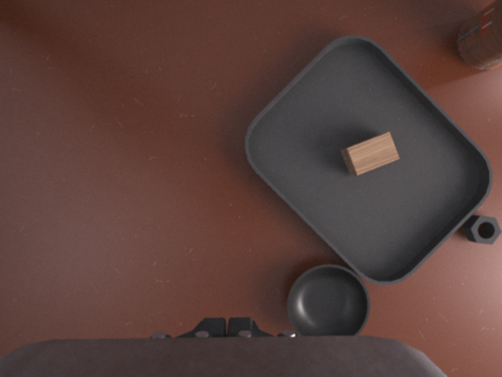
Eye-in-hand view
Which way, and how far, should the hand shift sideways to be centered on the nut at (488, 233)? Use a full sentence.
The horizontal offset in the image from the tool tip to the nut at (488, 233) is 29.5 centimetres to the right.
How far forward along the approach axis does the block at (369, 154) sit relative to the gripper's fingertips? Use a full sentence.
Counting only the direction the gripper points, the block at (369, 154) is ahead of the jaw tips by 25.9 centimetres.
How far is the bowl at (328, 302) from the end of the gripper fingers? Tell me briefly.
The bowl at (328, 302) lies roughly 31.3 centimetres from the fingertips.
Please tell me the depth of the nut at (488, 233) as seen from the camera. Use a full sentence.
Relative to the camera, the nut at (488, 233) sits at a depth of 42.3 centimetres.
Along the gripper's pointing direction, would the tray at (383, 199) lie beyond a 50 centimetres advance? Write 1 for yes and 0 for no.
0
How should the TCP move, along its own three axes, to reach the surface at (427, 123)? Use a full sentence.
My fingers reach the surface at (427, 123) once I move 22.2 centimetres to the right, 12.7 centimetres up and 28.8 centimetres forward.
